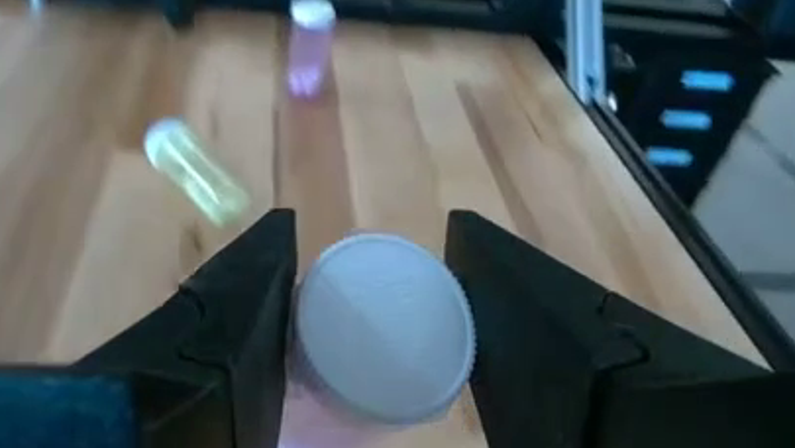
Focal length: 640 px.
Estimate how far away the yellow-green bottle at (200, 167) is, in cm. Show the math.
True span ≈ 2.6 cm
Edge pixels: (179, 190), (213, 155)
Span in pixels = √((213 − 179)² + (190 − 155)²) = 49 px
Depth = focal length × true span ÷ span in pixels = 640 × 2.6 ÷ 49 = 34.0 cm
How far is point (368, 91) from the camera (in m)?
0.449
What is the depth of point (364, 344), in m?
0.085
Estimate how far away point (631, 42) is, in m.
0.563
